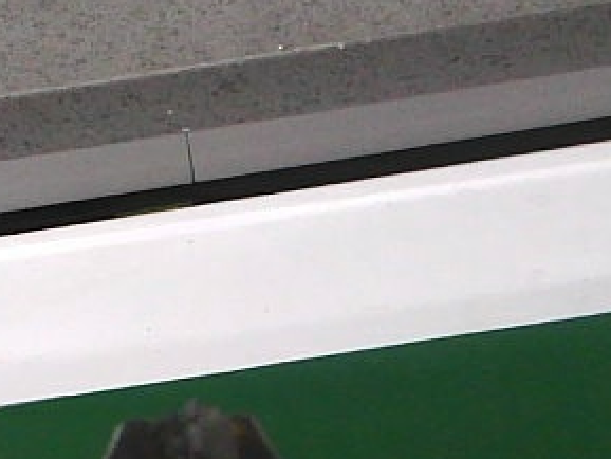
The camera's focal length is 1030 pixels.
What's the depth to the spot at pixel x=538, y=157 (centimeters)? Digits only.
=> 58.9
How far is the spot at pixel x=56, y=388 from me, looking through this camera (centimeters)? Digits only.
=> 48.7
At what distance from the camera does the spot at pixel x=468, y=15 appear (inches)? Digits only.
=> 20.5
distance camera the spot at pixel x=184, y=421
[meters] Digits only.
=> 0.118
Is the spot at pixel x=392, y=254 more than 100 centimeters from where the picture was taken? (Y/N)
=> N
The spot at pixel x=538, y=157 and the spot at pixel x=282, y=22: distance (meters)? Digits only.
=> 0.165
